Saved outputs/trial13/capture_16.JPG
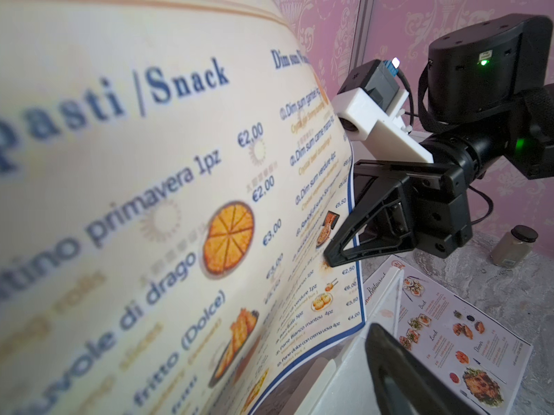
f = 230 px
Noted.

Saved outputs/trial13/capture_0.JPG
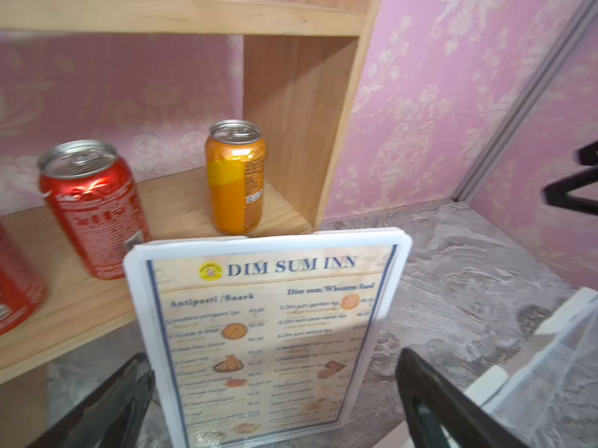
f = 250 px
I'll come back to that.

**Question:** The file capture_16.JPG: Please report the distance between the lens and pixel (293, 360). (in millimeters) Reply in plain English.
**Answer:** 201mm or so.

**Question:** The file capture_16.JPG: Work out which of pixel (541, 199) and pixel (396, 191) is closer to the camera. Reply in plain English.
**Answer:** Pixel (396, 191) is closest.

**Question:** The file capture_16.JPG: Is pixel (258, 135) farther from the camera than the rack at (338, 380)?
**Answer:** no

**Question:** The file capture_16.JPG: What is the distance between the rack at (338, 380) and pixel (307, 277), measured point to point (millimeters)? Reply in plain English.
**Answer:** Approximately 99mm.

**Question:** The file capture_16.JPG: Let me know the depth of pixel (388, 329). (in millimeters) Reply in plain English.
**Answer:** The camera is 285mm from pixel (388, 329).

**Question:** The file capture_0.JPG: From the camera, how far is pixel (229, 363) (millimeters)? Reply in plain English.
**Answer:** Estimated at 245mm.

